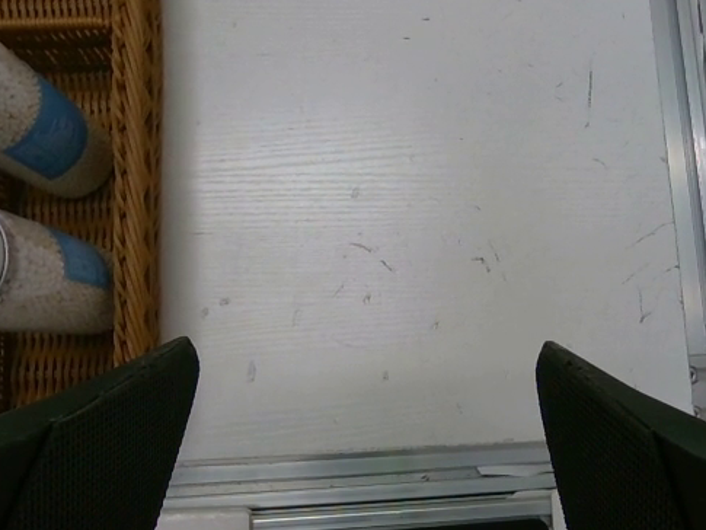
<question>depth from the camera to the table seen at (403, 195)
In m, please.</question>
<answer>0.410 m</answer>
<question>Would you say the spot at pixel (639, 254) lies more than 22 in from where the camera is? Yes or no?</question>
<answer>no</answer>
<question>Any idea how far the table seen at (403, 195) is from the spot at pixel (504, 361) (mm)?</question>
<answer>137 mm</answer>
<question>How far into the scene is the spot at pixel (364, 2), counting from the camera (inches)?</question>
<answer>17.0 in</answer>
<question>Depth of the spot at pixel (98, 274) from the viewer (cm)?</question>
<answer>34.0 cm</answer>
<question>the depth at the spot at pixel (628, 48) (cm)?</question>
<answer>42.4 cm</answer>
